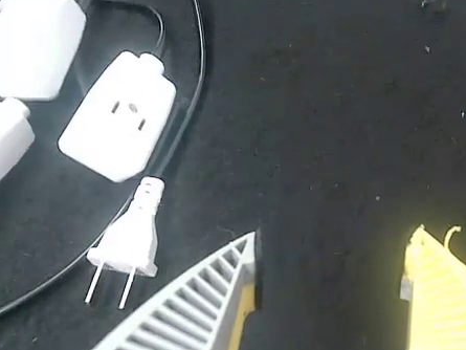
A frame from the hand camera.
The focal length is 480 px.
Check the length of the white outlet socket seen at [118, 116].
0.059 m
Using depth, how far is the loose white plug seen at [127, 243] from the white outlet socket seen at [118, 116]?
0.051 m
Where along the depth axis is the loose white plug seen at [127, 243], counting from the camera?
0.177 m
